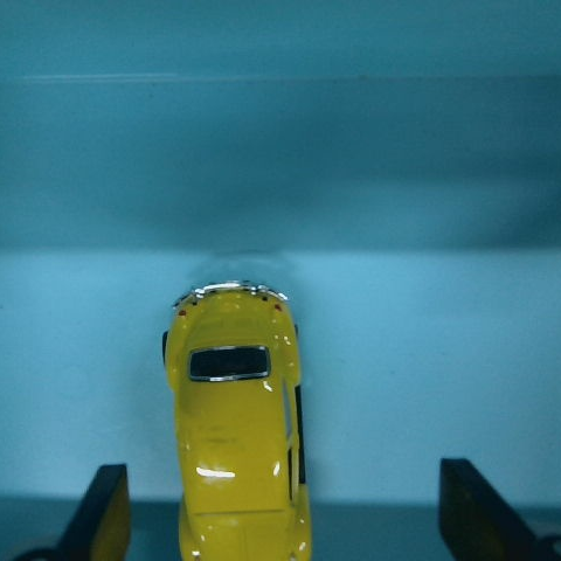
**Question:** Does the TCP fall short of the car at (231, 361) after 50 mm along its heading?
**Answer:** no

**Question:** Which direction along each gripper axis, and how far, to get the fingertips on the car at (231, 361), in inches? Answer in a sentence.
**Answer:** The fingertips will meet the car at (231, 361) after a gripper-frame move of 0.6 in left, 1.1 in up and 0.9 in forward.

